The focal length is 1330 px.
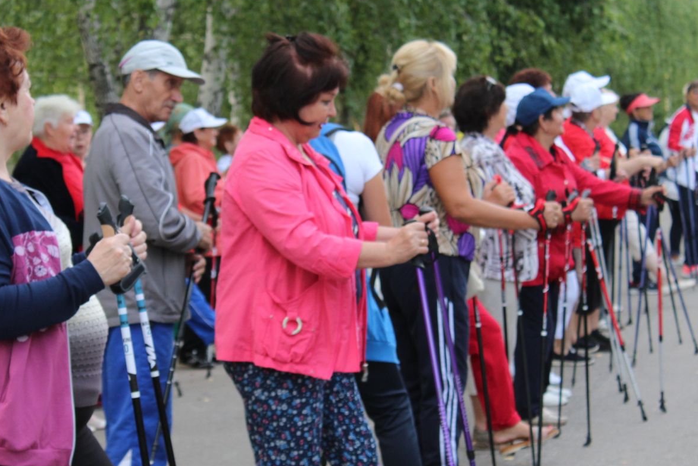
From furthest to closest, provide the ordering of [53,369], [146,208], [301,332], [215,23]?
[215,23] → [146,208] → [301,332] → [53,369]

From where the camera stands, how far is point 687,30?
26.1 metres

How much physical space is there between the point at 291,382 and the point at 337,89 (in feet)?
3.40

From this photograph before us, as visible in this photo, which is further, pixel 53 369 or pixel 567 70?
pixel 567 70

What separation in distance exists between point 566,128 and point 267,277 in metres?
5.74

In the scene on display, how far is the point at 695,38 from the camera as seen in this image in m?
27.2

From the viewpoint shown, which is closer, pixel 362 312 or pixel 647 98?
pixel 362 312

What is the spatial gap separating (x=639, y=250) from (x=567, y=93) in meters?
3.07

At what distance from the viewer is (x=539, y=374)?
7.53 metres

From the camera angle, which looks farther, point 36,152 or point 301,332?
point 36,152

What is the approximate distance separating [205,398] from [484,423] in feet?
8.97

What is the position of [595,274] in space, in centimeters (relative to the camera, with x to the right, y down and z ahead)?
(182, 31, 993)

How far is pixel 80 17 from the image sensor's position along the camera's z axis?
49.6ft

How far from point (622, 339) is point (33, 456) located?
7748 mm

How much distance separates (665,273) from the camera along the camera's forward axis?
51.1 feet

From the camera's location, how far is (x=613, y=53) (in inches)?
772

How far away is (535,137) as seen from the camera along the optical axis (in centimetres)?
786

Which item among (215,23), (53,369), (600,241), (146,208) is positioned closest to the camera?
(53,369)

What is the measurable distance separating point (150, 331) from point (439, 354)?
1.29 m

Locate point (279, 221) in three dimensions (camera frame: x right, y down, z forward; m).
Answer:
(-0.23, -0.04, 4.36)

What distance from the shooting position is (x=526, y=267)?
7349 mm

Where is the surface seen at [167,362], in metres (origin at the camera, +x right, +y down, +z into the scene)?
(-0.78, 0.55, 5.67)

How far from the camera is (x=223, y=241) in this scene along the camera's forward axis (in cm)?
461
